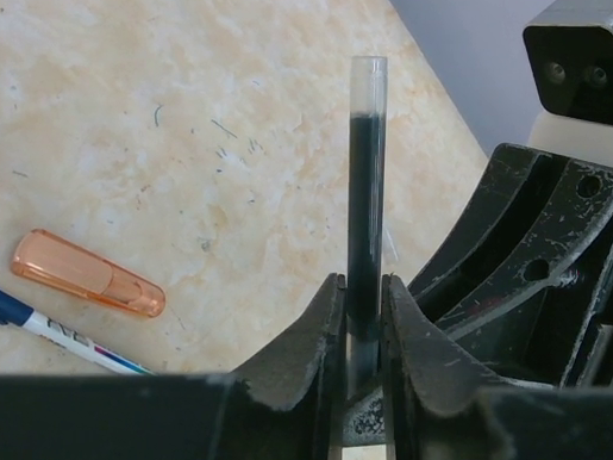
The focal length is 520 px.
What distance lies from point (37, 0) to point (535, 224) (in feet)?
1.153

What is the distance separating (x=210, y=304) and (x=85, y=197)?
0.340 feet

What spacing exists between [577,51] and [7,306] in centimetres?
28.8

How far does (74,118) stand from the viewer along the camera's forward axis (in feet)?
1.132

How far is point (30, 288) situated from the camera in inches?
11.67

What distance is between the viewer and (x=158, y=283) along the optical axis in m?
0.343

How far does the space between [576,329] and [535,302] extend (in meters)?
0.016

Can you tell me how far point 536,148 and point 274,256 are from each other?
0.791 ft

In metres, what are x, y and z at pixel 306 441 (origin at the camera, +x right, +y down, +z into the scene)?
(0.000, 0.025, 0.061)

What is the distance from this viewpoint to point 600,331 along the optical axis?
0.532 ft

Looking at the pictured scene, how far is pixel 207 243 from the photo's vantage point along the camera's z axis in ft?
1.229

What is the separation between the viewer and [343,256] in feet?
1.490

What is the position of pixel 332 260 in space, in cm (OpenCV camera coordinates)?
(2.4, 2.6, 44.6)

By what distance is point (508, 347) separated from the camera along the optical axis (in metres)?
0.171

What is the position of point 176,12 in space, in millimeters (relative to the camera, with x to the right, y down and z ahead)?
(-105, -177, 429)

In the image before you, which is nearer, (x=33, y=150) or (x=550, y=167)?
(x=550, y=167)

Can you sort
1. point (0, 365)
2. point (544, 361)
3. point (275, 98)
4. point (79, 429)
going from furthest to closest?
1. point (275, 98)
2. point (0, 365)
3. point (544, 361)
4. point (79, 429)

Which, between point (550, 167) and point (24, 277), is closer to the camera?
point (550, 167)

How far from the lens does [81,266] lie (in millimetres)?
304

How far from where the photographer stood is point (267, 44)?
1.592ft

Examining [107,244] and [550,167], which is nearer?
[550,167]

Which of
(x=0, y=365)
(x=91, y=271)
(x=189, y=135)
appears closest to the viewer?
(x=0, y=365)

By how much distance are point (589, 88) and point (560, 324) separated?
0.285ft
